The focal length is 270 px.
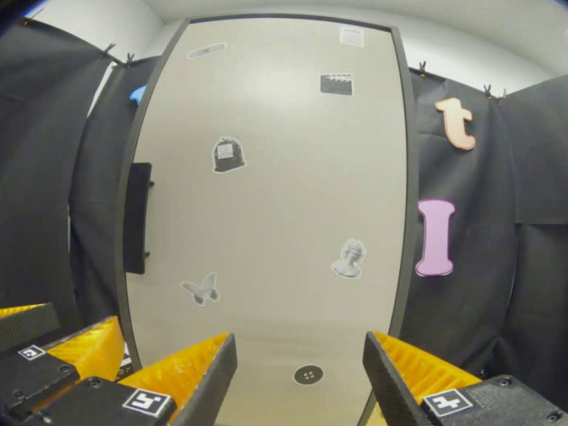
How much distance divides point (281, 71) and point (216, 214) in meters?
0.241

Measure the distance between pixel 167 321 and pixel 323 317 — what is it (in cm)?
20.9

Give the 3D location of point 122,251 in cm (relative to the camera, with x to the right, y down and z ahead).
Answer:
(-20.5, 4.9, 27.9)

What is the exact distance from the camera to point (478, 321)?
2.563ft

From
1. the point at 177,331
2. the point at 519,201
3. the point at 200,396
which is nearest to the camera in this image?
the point at 200,396

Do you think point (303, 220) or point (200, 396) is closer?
point (200, 396)

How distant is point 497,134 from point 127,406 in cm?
132.7

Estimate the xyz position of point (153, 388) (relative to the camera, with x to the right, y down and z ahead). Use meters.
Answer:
(-0.055, 0.078, 0.072)

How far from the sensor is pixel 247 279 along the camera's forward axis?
0.988 ft

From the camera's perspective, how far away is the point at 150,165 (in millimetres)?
276

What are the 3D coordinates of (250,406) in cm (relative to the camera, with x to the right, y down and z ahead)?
(-5.8, 32.9, 29.0)

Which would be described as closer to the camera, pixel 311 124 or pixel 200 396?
pixel 200 396

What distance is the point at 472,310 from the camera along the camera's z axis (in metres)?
0.787

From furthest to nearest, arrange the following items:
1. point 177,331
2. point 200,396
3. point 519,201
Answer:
1. point 519,201
2. point 177,331
3. point 200,396

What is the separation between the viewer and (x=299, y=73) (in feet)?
1.043

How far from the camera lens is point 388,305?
297 millimetres

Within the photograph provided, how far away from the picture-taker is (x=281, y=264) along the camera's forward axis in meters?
0.302

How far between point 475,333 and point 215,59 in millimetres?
1336

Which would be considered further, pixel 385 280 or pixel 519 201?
pixel 519 201

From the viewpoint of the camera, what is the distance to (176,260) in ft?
0.992

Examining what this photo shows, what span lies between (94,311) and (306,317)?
3.157ft

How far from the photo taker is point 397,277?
0.982 feet

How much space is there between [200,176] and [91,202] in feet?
2.582
